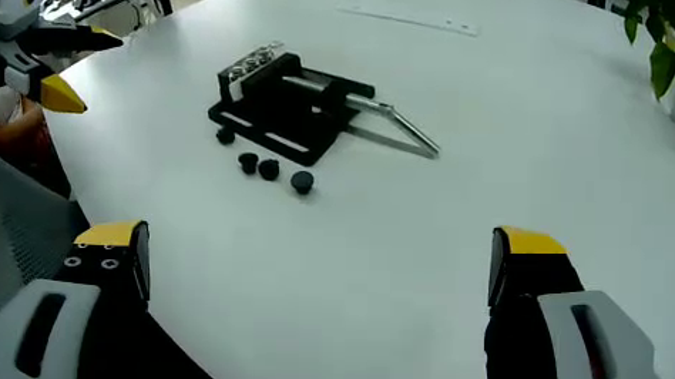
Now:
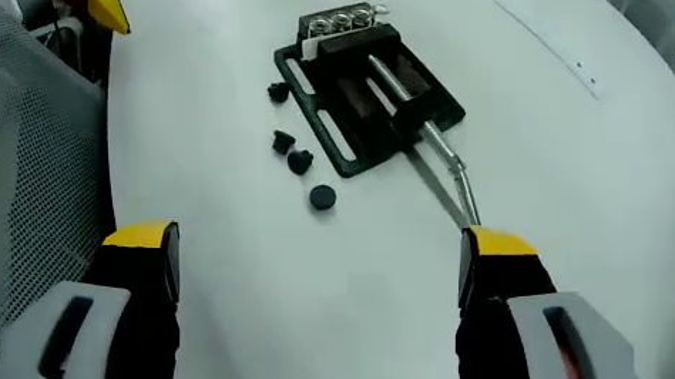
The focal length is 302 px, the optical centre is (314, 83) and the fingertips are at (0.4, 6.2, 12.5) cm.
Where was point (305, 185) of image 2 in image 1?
[282, 183]
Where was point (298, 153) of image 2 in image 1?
[265, 162]
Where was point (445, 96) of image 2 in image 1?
[352, 84]
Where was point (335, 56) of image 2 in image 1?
[257, 86]
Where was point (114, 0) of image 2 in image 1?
[65, 85]
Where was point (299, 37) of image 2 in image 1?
[223, 88]
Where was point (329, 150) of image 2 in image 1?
[287, 153]
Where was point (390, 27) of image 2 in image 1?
[289, 54]
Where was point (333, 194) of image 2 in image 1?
[310, 175]
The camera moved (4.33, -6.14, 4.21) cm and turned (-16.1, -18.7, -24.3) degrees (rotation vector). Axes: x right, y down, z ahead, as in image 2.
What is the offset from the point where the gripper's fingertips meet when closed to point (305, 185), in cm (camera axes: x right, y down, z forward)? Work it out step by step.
In image 1: (282, 183)
Lens distortion: small
Corrected for the turn = (282, 183) rotated by (16.1, 18.7, 24.3) degrees = (359, 96)
Disparity in y = 96 - 185 = -89 px
Pixels from centre = 96 - 83 = 13 px
Depth = (focal length * move down - pixels from centre * move ahead) / disparity = (302 * (-6.14) - 13 * 4.21) / (-89) = (-1854.28 - 54.73) / (-89) = -1909.01 / (-89) = 21.4 cm
Right of the camera ~ -0.7 cm
Down from the camera ~ 7.5 cm
Offset = (right, down, depth) - fingertips = (-0.7, 7.5, 21.4) - (0.4, 6.2, 12.5) = (-1.1, 1.3, 8.9) cm
Between the fingers? no
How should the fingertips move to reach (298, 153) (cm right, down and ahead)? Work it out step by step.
In image 1: (265, 162)
Lens distortion: small
Corrected for the turn = (265, 162) rotated by (16.1, 18.7, 24.3) degrees = (353, 71)
Disparity in y = 71 - 153 = -82 px
Pixels from centre = 71 - 83 = -12 px
Depth = (focal length * move down - pixels from centre * move ahead) / disparity = (302 * (-6.14) - (-12) * 4.21) / (-82) = (-1854.28 - (-50.52)) / (-82) = -1803.76 / (-82) = 22.0 cm
Right of the camera = (x - centre x) * depth / focal length = (298 - 314) * 22.0 / 302 = -1.2 cm
Down from the camera = (y - centre y) * depth / focal length = (153 - 83) * 22.0 / 302 = 5.1 cm
Offset = (right, down, depth) - fingertips = (-1.2, 5.1, 22.0) - (0.4, 6.2, 12.5) = (-1.6, -1.1, 9.5) cm
Between the fingers? no
